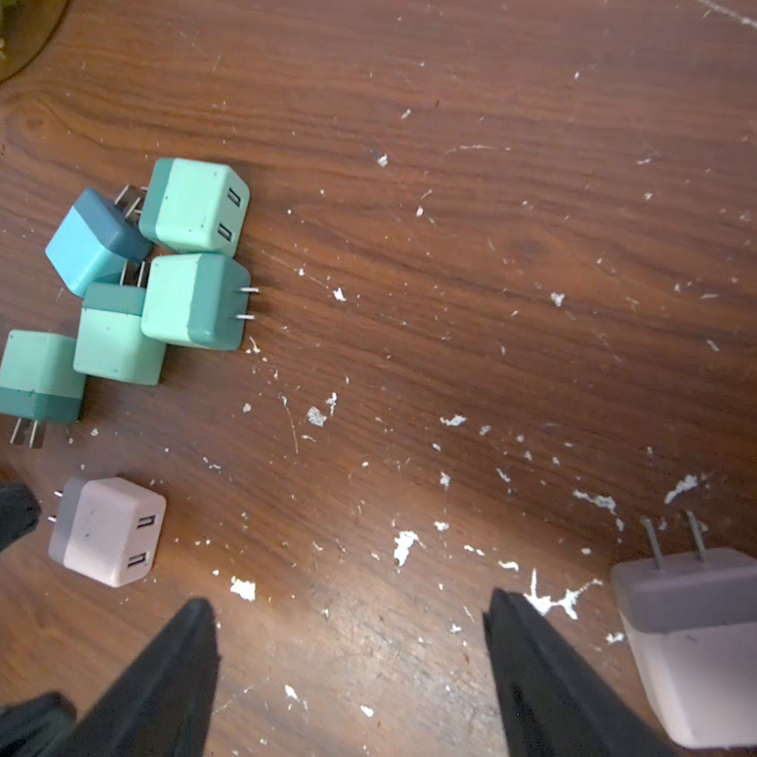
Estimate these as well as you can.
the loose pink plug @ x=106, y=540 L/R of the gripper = Left
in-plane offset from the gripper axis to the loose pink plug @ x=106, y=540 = 12 centimetres to the left / 7 centimetres down
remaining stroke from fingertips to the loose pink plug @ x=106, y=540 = 9 centimetres
